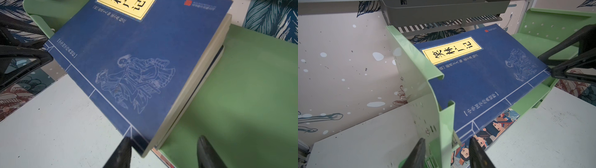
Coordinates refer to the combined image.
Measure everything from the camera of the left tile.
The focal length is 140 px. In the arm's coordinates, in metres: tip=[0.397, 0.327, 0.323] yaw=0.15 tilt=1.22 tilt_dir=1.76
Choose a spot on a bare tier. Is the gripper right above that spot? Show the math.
Bare tier: at (266, 102)
Spot straight below the gripper: (167, 154)
Error right in the picture ≈ 0.101 m
Error up in the picture ≈ 0.040 m
Picture right, in the arm's axes = (cos(yaw), sin(yaw)) = (cos(0.15), sin(0.15)) = (0.989, 0.149)
Picture up, in the arm's axes = (-sin(yaw), cos(yaw)) = (-0.149, 0.989)
Move = error right × picture right + error up × picture up = 0.101 × (0.989, 0.149) + 0.040 × (-0.149, 0.989) = (0.094, 0.055) m
Goal = tip + move = (0.397, 0.327) + (0.094, 0.055) = (0.491, 0.382) m
Length of the move = √(0.094² + 0.055²) = 0.109 m
Lined up (within 0.02 m)? 0.109 ≥ 0.02, so no
